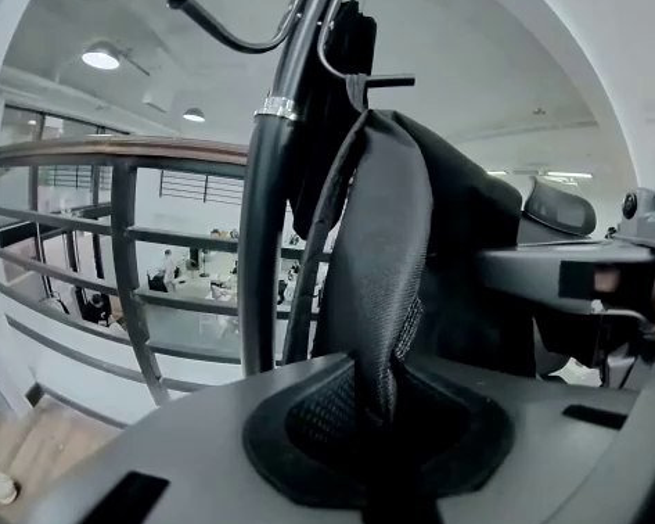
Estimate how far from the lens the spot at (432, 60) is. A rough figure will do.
2.1 m
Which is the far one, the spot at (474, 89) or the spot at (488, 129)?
The spot at (488, 129)
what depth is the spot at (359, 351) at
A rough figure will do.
0.1 m
